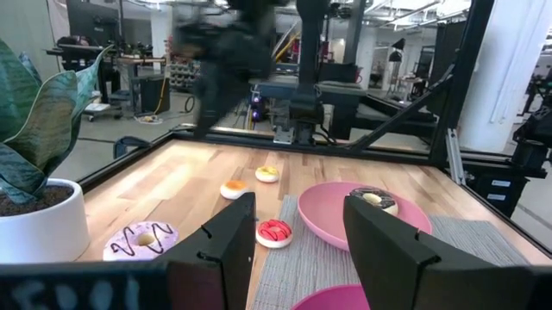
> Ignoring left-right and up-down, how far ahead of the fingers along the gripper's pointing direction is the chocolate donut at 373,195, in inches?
About 12.7 inches.
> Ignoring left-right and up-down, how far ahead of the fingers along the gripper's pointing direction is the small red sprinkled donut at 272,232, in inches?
About 8.9 inches.
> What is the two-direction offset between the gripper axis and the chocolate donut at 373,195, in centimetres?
14.7 centimetres to the right, 16.3 centimetres down.
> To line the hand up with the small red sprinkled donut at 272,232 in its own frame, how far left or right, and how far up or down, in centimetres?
1.8 centimetres to the left, 17.1 centimetres down.
